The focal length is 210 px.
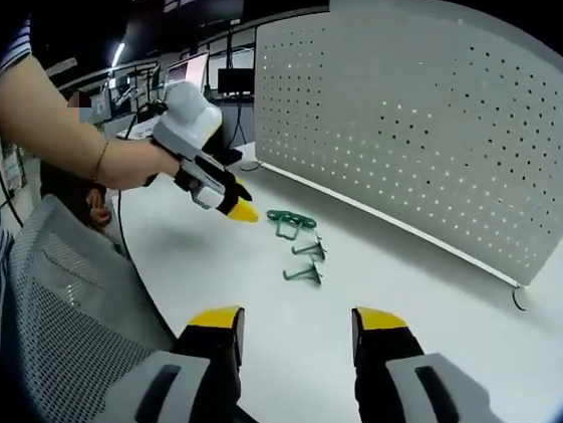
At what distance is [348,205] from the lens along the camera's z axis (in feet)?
1.317

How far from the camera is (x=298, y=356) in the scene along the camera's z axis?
17.5cm

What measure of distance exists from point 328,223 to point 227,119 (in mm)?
2307

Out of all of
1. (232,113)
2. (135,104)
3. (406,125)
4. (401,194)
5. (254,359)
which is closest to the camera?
(254,359)

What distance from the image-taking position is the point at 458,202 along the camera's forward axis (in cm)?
24.9

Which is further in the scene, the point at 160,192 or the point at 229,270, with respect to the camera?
the point at 160,192

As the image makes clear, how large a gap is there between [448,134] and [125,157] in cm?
41.9

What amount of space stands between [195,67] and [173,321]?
784 millimetres

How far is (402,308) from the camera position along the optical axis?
0.689 ft

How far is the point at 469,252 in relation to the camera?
254mm

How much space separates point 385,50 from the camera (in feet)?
0.747

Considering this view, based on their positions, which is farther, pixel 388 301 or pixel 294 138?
pixel 294 138

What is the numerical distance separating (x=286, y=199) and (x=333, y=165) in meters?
0.114

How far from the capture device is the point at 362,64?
0.267 metres

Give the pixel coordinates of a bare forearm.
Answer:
(45, 114)

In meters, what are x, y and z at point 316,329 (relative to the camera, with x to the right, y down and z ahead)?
(0.036, 0.126, 0.200)

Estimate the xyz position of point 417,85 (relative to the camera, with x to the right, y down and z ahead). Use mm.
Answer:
(198, -186, 223)

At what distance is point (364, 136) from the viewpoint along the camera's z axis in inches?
12.86
